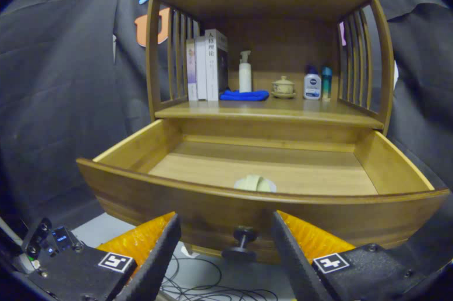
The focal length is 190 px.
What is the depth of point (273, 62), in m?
0.625
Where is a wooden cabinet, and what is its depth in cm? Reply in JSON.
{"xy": [268, 46], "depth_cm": 60.3}
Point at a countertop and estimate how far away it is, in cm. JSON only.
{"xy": [259, 111], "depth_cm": 39.5}
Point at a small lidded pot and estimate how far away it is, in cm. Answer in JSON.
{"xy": [283, 86], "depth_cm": 58.2}
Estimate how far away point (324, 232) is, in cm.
9.9
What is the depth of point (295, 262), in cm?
7.7
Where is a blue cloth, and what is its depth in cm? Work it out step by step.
Location: (244, 95)
Edges: (220, 95), (268, 96)
Span in pixels = √((268 - 220)² + (96 - 95)²) = 48 px
Physical span ≈ 15.1 cm
Depth = focal length · physical span / span in pixels = 190 · 15.1 / 48 = 59.8 cm
